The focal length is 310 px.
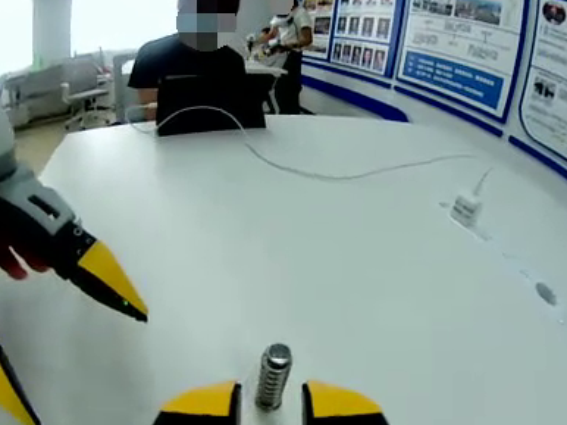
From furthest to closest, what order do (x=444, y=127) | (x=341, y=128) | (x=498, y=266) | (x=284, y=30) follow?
(x=444, y=127) > (x=284, y=30) > (x=341, y=128) > (x=498, y=266)

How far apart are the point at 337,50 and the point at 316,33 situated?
0.56 metres

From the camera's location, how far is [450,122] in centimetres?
216.1

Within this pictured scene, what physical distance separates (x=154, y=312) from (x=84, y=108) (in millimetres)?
4063

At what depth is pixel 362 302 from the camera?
0.810 feet

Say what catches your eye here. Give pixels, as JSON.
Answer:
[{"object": "window", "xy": [113, 8]}]

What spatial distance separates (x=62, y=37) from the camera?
2904 mm

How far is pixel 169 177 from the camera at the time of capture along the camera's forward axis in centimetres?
40.3

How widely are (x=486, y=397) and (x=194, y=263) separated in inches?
10.67

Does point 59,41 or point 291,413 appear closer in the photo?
point 291,413

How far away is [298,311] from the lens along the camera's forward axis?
23.1cm

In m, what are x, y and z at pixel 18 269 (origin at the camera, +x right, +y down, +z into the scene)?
(-0.188, 0.036, 0.157)

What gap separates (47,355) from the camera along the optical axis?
0.15m

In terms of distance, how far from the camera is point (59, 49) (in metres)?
2.97

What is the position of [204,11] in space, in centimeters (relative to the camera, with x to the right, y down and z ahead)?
(-20.0, -54.1, 67.9)

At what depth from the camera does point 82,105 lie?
10.175 feet

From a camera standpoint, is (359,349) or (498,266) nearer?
(359,349)

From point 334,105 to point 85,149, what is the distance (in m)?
3.48
